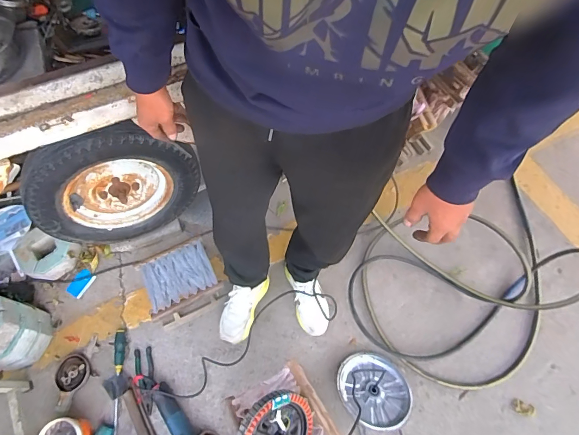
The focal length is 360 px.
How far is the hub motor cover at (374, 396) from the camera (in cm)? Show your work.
Edge pixels: (373, 352), (373, 430)
Real size ≈ 23.7 cm
Size in the image = 430 - 352 = 78 px
Depth = focal length × real size / size in the image = 360 × 23.7 / 78 = 109.4 cm
